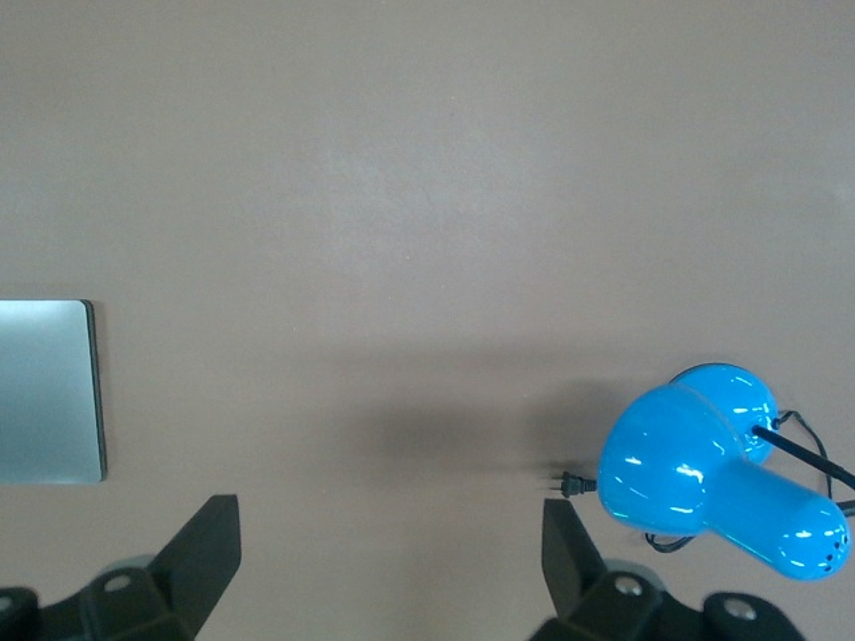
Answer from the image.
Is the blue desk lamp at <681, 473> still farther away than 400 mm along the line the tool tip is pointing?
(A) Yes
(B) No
B
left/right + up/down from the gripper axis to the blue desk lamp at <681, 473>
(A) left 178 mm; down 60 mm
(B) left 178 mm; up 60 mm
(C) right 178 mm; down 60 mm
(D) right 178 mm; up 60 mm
C
